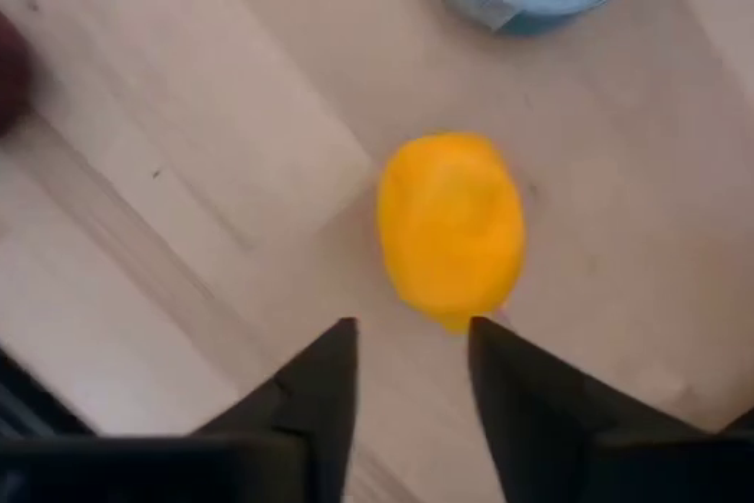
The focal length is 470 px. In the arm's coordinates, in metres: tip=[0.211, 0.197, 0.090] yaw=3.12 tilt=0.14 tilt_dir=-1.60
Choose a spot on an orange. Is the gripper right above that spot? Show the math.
Orange: at (449, 211)
Where the gripper would land: (404, 275)
Error right in the image ≈ 0.015 m
Error up in the image ≈ 0.022 m
Image right, in the arm's axes = (cos(yaw), sin(yaw)) = (cos(3.12), sin(3.12)) = (-1.000, 0.022)
Image up, in the arm's axes = (-sin(yaw), cos(yaw)) = (-0.022, -1.000)
Move = error right * image right + error up * image up = 0.015 * (-1.000, 0.022) + 0.022 * (-0.022, -1.000) = (-0.015, -0.022) m
Target = tip + move = (0.211, 0.197) + (-0.015, -0.022) = (0.196, 0.175) m
Length of the move = sqrt((-0.015)^2 + (-0.022)^2) = 0.027 m
Lined up (within 0.02 m)? 0.027 >= 0.02, so no
